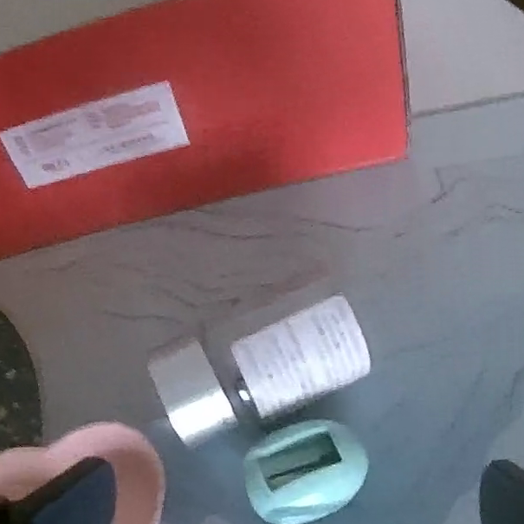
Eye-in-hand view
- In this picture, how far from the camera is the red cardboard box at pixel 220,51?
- around 23.5 centimetres
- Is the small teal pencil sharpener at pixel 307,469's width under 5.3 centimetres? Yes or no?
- yes
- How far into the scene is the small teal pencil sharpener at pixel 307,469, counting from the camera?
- around 18.5 centimetres
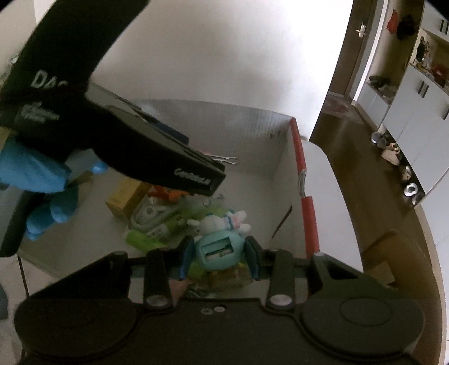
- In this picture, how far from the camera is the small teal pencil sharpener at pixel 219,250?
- around 13.2 centimetres
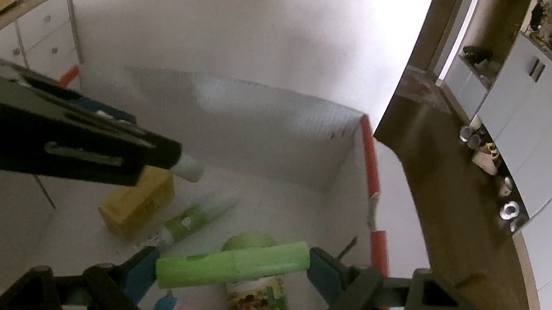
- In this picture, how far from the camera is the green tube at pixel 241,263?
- around 14.1 centimetres
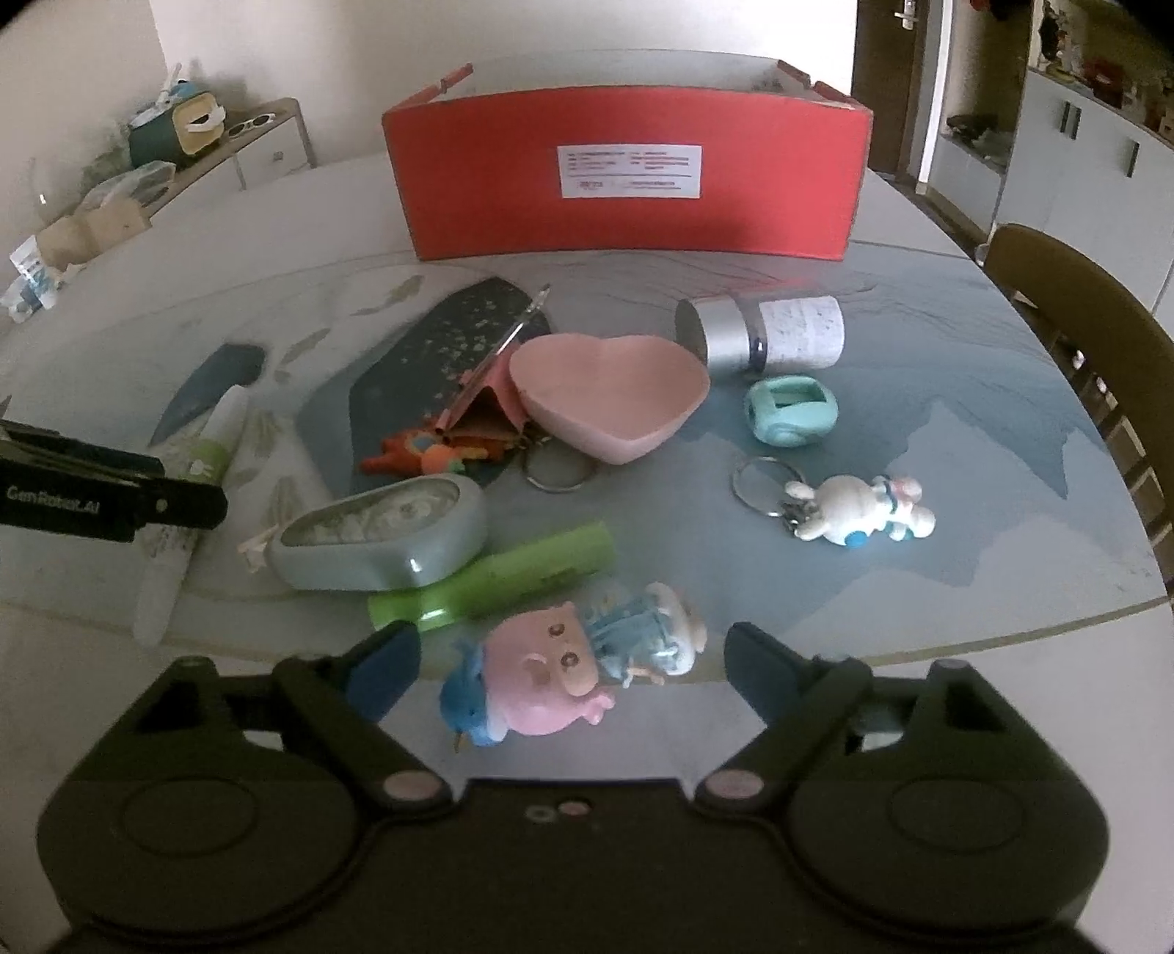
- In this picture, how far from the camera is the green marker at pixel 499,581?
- around 16.2 centimetres
